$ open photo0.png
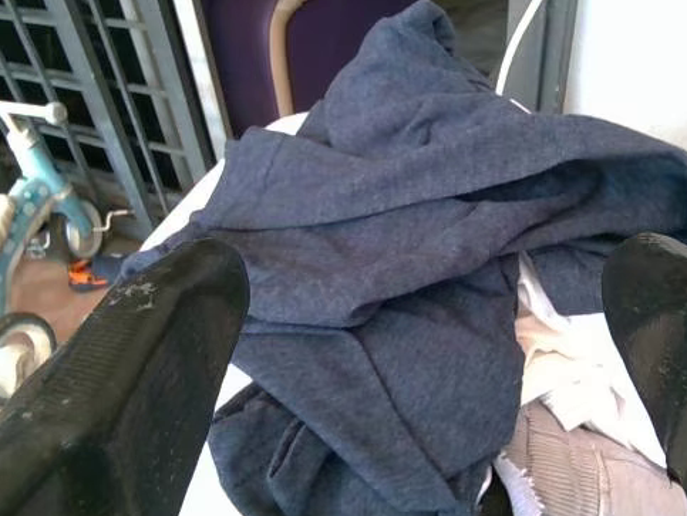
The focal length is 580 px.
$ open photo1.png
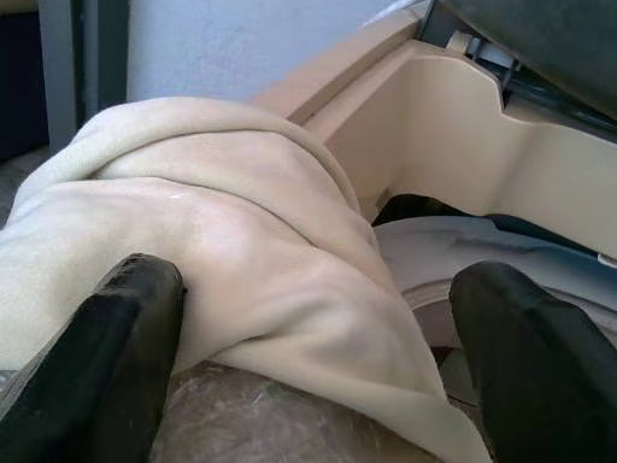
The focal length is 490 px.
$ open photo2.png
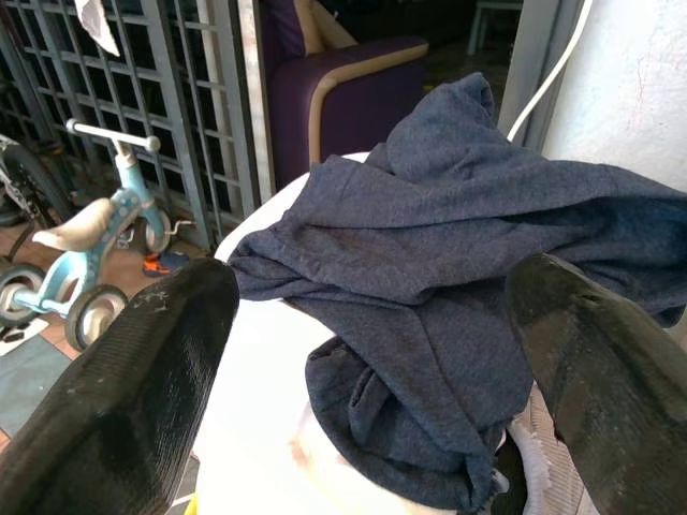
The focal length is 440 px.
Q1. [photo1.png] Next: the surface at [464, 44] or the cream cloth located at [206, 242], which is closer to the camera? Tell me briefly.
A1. The nearer one is the cream cloth located at [206, 242].

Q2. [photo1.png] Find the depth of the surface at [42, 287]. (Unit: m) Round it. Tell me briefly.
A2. About 0.08 m.

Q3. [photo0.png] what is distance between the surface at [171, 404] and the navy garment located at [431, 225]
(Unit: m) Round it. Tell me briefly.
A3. ~0.14 m

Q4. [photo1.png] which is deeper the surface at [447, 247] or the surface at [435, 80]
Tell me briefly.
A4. The surface at [447, 247], by depth.

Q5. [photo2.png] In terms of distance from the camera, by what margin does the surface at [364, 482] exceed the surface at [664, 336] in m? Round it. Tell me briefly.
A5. The gap is 0.10 m.

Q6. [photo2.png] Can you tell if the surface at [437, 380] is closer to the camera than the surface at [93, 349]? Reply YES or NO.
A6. NO

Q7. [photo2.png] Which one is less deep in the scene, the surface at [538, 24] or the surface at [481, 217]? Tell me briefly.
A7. I'd say the surface at [481, 217].

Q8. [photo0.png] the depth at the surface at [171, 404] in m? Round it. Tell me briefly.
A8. About 0.07 m.

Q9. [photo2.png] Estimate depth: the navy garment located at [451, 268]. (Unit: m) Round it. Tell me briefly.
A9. The navy garment located at [451, 268] sits about 0.19 m away.

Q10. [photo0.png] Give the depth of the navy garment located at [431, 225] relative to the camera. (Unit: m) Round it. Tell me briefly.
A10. The depth is 0.20 m.

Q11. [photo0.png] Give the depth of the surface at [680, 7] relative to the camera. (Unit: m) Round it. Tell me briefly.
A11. About 0.66 m from the camera.

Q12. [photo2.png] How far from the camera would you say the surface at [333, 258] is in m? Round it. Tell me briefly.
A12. About 0.20 m from the camera.

